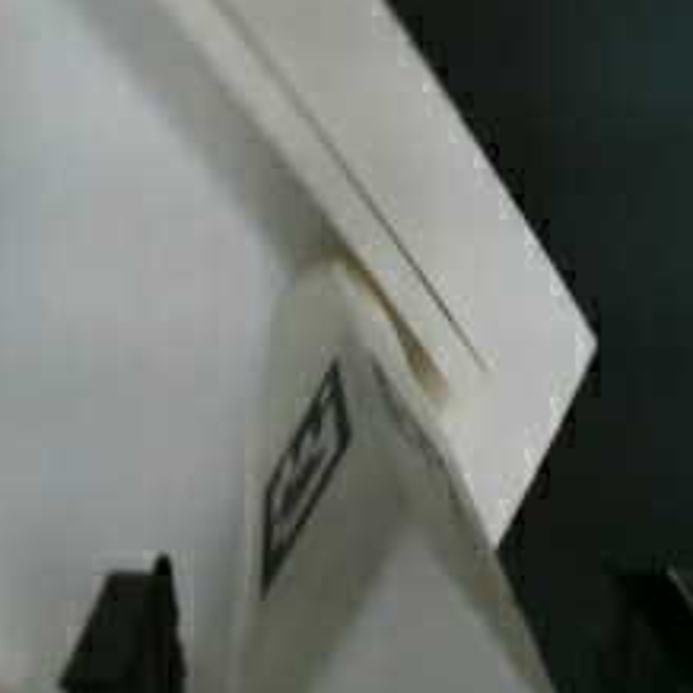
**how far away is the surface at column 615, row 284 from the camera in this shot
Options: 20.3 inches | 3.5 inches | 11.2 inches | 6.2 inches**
6.2 inches

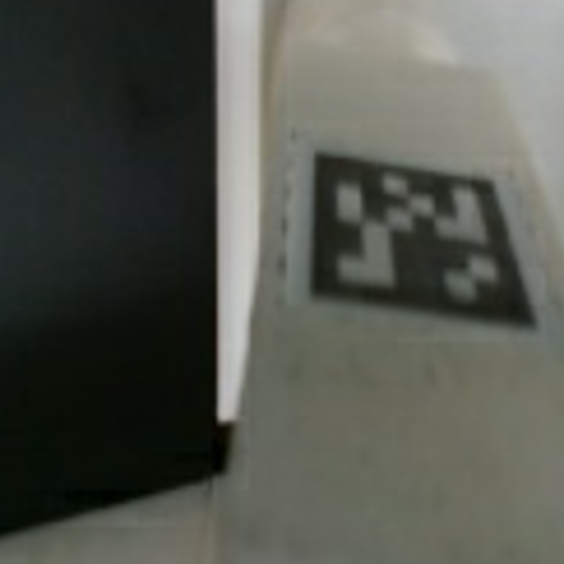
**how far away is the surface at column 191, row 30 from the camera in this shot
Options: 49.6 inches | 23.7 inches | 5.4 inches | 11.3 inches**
5.4 inches

